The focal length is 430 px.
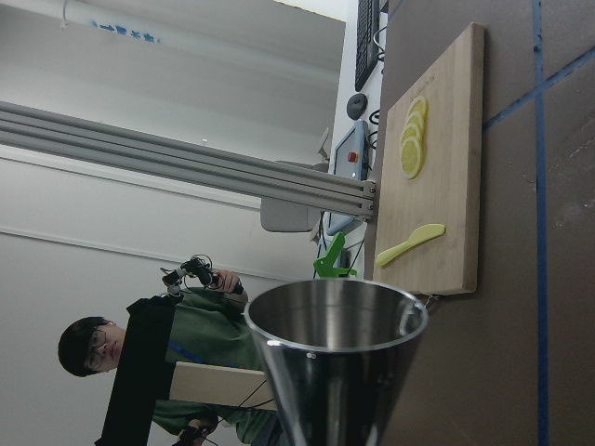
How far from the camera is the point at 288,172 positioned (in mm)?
733

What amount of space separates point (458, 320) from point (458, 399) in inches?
3.16

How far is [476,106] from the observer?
0.496 m

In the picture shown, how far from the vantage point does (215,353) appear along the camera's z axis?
1.605 meters

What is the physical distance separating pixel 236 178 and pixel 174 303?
2.275ft

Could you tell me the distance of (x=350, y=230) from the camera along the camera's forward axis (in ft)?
3.892

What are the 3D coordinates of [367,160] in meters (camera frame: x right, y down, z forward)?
(0.182, -0.171, 1.130)

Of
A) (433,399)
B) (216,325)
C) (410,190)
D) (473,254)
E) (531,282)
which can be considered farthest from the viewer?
(216,325)

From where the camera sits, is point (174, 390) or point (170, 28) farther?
point (170, 28)

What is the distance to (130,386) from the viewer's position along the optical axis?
3.823ft

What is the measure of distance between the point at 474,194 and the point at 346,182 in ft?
1.008

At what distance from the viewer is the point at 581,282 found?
0.327 m

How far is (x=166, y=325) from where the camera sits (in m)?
1.225

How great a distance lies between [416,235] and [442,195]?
0.063m

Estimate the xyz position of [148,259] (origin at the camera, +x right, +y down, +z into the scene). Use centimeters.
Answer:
(-87.3, 19.9, 252.4)

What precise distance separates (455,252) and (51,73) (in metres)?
2.924

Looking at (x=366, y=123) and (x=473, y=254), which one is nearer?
(x=473, y=254)

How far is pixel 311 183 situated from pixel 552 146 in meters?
0.411

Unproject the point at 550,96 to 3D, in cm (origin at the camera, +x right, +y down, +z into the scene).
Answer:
(23.2, -11.9, 39.5)

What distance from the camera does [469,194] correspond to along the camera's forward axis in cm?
46.8

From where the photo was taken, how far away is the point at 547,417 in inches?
13.13

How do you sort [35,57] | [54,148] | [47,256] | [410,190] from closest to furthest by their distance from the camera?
[410,190] < [54,148] < [47,256] < [35,57]

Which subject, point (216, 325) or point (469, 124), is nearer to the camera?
point (469, 124)
